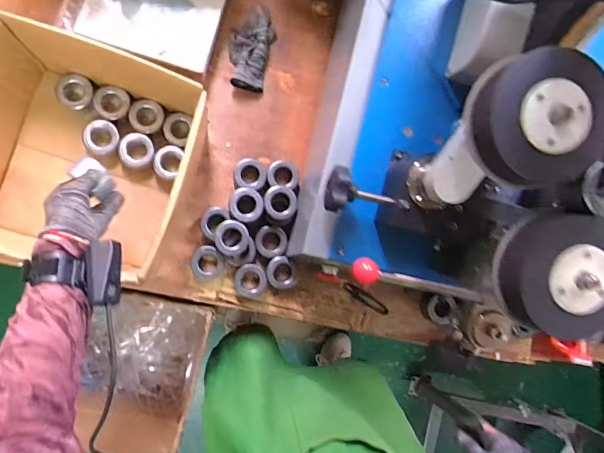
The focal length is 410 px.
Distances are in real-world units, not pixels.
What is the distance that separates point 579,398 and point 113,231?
1.726 m

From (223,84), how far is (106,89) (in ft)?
0.694

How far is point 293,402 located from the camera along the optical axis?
654 mm

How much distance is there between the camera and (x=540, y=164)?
43.3 cm

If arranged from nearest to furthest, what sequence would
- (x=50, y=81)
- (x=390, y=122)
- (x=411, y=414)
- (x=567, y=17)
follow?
(x=567, y=17) → (x=390, y=122) → (x=50, y=81) → (x=411, y=414)

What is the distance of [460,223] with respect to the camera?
57.8 centimetres

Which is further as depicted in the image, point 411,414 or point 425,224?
point 411,414

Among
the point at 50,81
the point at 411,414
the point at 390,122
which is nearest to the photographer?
the point at 390,122

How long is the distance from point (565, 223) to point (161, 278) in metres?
0.625

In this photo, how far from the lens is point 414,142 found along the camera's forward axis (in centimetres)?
62.5

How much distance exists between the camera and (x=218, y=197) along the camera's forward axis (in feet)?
2.546

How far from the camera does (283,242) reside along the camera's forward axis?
768 mm

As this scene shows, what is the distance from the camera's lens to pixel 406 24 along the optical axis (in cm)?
61.1

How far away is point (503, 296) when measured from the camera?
46.8 centimetres

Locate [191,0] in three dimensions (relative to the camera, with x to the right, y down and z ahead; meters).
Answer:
(-0.203, -0.412, 0.733)

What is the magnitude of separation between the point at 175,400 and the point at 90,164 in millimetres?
621

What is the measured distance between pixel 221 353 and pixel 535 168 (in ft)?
2.314

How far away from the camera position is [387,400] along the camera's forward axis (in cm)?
79.7

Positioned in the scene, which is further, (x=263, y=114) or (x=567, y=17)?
(x=263, y=114)

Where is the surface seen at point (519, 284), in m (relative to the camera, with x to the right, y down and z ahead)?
(0.227, 0.061, 0.444)

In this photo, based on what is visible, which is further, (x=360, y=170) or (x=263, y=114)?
(x=263, y=114)

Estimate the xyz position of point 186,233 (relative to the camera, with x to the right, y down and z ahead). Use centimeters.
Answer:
(-22.2, 1.3, 77.0)

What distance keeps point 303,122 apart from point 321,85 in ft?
0.281
